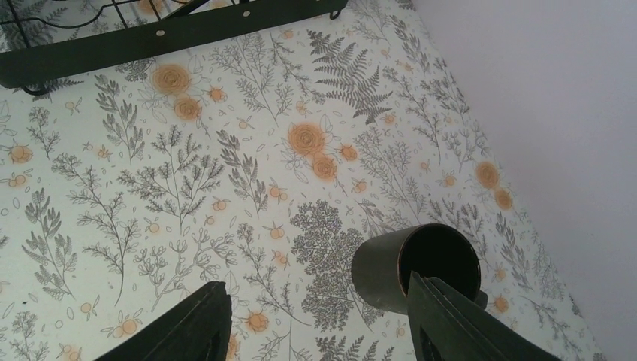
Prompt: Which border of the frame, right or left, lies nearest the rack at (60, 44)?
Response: Left.

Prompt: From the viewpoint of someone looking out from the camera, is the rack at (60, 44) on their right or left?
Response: Left.

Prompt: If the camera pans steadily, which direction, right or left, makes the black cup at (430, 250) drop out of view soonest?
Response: Left.

